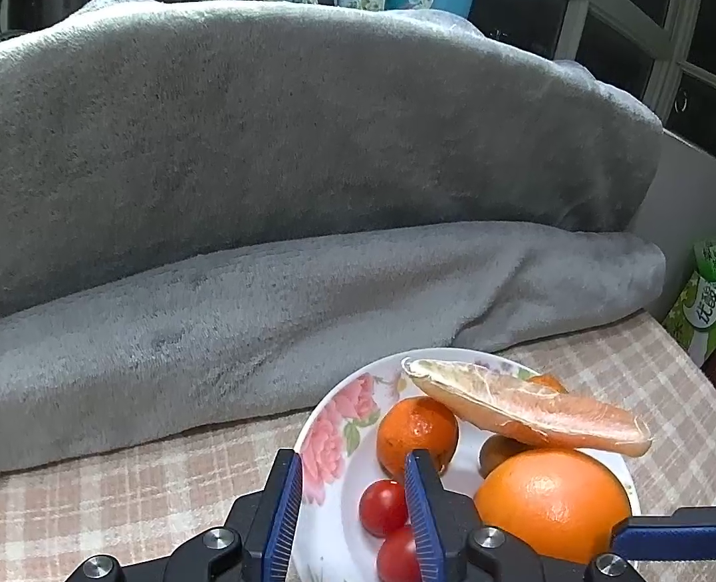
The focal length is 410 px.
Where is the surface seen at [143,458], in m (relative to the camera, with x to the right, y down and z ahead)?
(-0.114, 0.084, 0.180)

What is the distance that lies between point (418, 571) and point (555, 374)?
200mm

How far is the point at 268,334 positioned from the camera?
0.668 ft

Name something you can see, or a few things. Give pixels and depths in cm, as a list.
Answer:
- flowered plate (336, 434): 18.4 cm

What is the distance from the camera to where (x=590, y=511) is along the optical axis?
0.125m

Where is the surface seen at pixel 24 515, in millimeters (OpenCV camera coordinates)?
(-174, 106, 133)

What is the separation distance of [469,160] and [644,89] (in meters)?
1.817

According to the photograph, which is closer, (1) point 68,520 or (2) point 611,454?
(1) point 68,520

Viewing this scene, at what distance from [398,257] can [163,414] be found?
156 mm

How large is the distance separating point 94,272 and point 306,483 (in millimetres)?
149

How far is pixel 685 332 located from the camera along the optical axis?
545mm

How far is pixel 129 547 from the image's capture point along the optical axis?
0.140 metres

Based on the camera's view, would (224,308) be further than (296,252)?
No

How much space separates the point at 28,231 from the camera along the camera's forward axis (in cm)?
14.8

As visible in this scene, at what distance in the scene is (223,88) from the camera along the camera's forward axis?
162 millimetres

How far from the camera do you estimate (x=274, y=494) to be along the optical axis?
0.091 meters

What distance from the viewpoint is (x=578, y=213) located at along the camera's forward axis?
33.6 centimetres

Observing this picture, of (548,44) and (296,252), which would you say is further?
(548,44)
